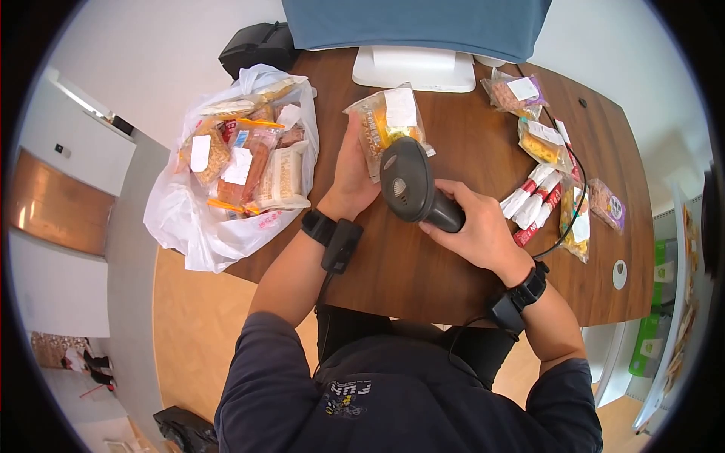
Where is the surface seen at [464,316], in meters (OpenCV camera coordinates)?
(0.147, 0.138, 0.302)

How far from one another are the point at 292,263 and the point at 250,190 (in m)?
0.13

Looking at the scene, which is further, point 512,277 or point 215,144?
point 215,144

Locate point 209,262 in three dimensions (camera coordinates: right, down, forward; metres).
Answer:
(-0.242, 0.060, 0.301)

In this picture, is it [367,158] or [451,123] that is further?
[451,123]

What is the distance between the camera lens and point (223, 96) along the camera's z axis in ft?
1.32

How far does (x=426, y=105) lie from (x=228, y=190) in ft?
1.25

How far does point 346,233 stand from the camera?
28.2 centimetres

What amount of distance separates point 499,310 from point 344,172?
0.26m

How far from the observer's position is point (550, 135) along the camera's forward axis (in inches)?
11.23

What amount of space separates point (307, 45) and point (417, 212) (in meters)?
0.35

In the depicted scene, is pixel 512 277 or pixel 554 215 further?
pixel 554 215

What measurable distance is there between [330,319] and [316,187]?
0.945ft

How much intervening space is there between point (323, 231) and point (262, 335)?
0.527 feet

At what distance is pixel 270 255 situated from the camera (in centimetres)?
37.0

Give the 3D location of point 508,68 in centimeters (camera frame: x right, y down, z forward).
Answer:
(33.2, -36.1, 37.1)

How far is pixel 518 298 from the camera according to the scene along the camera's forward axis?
237mm

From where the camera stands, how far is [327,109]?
16.56 inches

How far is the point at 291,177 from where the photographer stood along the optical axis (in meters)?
0.35

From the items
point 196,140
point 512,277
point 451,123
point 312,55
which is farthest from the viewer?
point 312,55

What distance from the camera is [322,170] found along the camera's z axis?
15.36 inches

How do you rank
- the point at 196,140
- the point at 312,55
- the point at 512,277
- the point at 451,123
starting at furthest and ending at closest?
the point at 312,55 > the point at 451,123 > the point at 196,140 > the point at 512,277

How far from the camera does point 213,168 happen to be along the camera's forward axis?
293mm
